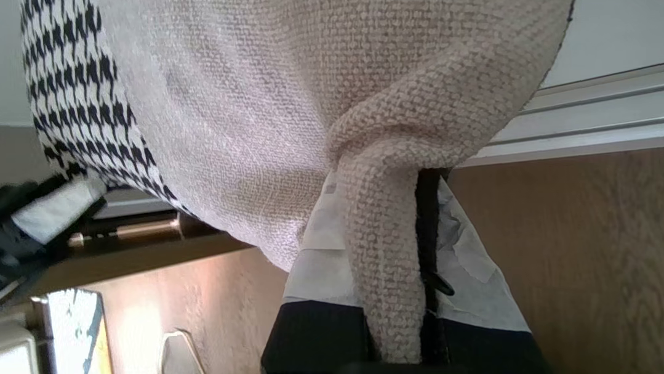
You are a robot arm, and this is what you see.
The camera's distance to the spot at (479, 210) comes out to 703 mm.
A string stretched from the spot at (525, 247) to the spot at (10, 247) would measure 670 mm.
Between the spot at (241, 300) and the spot at (625, 109), the greater distance from the camera belongs to the spot at (241, 300).
In this image, the depth of the spot at (10, 247) is roughly 340 mm.
Relative to the camera, the spot at (658, 42) sits at a depth of 464 mm.
The spot at (525, 247) appears at a camera distance of 645 mm.
